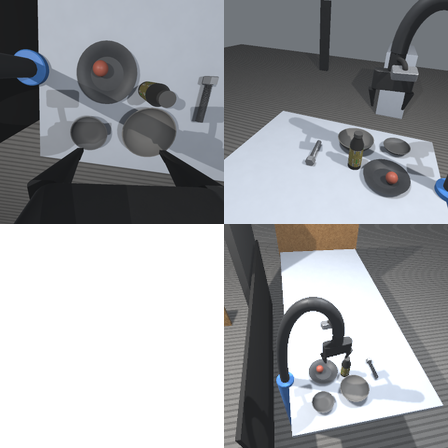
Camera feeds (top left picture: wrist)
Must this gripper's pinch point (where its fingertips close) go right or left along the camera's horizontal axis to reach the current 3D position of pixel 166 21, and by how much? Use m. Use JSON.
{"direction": "right", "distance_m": 0.123}

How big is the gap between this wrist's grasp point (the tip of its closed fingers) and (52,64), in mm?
311

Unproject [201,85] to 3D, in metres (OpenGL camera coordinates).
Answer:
(0.248, 0.073, -0.347)

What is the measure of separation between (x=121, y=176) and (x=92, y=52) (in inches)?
48.11

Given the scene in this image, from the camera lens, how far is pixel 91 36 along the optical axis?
319mm

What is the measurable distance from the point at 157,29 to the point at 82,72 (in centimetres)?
21.9

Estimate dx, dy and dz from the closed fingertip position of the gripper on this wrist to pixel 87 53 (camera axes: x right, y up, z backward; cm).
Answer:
(-7.2, 19.3, -16.7)

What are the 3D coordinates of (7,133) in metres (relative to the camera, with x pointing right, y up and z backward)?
(-0.421, -0.086, -0.502)

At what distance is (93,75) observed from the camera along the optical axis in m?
0.341

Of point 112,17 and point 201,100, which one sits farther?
point 201,100

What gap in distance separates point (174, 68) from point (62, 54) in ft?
0.990

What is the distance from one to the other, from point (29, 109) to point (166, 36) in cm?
64.9

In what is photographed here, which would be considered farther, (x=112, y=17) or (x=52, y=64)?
(x=52, y=64)

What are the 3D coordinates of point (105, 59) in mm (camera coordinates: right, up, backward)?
(-16, 140, -329)

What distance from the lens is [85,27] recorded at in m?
0.313

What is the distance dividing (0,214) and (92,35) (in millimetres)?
2134

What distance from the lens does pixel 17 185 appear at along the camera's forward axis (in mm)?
1301

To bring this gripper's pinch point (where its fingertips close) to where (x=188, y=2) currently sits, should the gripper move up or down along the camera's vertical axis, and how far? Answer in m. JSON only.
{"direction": "up", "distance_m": 0.304}

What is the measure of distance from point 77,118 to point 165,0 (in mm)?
374

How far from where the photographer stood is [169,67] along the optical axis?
33.5cm

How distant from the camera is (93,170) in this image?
1229mm

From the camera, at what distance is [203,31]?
31.1 cm

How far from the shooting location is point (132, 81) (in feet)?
1.091

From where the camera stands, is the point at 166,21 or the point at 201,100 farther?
the point at 201,100

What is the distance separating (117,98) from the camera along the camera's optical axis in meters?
0.346
